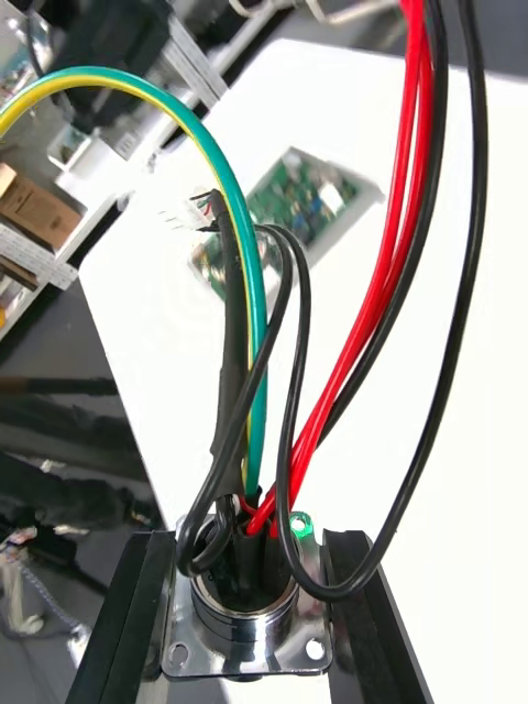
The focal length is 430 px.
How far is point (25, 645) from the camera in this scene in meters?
1.549

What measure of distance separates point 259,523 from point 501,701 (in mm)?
268

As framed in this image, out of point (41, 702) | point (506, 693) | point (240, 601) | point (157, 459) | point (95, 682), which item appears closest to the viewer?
point (95, 682)

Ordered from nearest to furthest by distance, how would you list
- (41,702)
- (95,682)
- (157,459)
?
1. (95,682)
2. (157,459)
3. (41,702)

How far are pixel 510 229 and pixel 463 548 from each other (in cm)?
25.2

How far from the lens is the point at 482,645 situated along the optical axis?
0.854 ft

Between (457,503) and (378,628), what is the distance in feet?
0.827

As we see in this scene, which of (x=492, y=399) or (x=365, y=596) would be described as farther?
(x=492, y=399)

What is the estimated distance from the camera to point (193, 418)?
0.487 metres

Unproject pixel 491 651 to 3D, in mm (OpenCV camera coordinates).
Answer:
(139, 182, 257)

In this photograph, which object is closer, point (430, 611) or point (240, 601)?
point (240, 601)

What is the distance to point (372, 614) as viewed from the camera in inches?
3.21

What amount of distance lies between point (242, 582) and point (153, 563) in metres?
0.020

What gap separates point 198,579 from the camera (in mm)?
92

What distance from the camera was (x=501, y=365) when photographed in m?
0.316

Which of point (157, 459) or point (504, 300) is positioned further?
point (157, 459)

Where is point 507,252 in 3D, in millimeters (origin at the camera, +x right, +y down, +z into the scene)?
(200, -79, 346)

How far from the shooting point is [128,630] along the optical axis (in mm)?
77

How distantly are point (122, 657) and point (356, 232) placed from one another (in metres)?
0.420

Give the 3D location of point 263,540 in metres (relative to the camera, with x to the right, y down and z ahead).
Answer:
(0.001, 0.041, 0.092)

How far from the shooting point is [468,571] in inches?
10.95

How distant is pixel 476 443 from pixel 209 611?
0.274m

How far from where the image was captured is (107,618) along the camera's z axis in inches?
3.13
